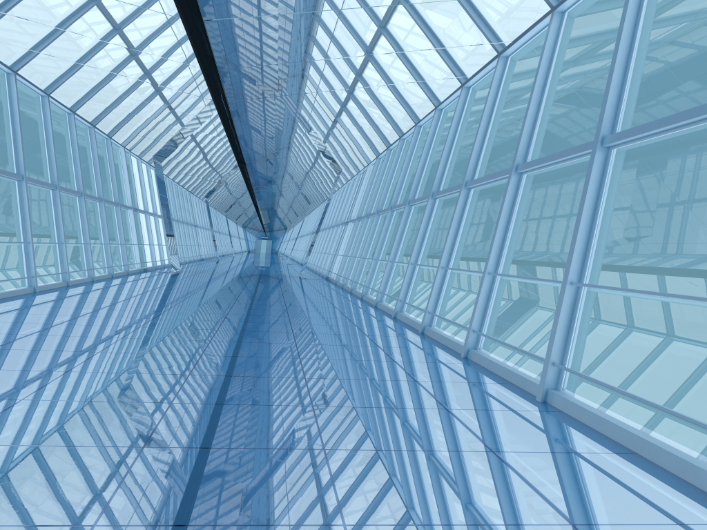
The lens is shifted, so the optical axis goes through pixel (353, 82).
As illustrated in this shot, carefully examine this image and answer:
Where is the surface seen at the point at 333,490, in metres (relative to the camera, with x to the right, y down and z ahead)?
(-0.10, 1.96, 2.80)

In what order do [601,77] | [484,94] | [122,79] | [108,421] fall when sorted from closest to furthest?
[108,421], [122,79], [484,94], [601,77]

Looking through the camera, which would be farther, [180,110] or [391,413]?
[180,110]

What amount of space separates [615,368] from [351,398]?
35057 mm

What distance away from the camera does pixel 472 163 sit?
9413 millimetres

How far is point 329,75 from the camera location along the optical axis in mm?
9749

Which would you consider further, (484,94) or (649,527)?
(484,94)

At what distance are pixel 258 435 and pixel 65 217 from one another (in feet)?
95.6

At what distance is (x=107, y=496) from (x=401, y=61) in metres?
7.50

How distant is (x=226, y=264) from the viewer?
110ft

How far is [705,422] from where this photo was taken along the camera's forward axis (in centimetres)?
3593

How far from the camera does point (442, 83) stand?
11.5 metres

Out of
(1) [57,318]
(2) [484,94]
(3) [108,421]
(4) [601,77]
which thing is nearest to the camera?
(3) [108,421]

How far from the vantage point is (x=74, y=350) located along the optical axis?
19.4 ft

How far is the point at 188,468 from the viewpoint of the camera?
2.98 m

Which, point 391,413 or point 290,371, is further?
point 290,371

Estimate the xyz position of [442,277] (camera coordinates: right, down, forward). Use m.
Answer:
(1.36, 2.96, 8.87)

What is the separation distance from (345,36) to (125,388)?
15.9ft

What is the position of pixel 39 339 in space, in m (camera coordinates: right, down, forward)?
(-3.44, 2.81, 6.39)

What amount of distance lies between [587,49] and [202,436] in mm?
41549

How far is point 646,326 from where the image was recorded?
35.1 meters

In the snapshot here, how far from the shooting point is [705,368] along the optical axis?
120 ft

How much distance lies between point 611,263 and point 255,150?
26995 mm
